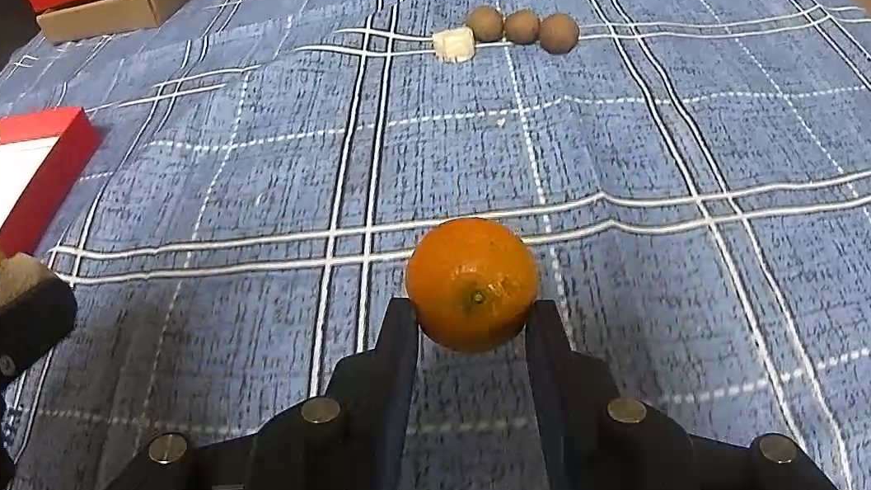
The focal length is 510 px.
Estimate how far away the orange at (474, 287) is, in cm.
11.9
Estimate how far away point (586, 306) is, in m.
0.172
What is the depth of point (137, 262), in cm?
20.0
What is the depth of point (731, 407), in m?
0.138
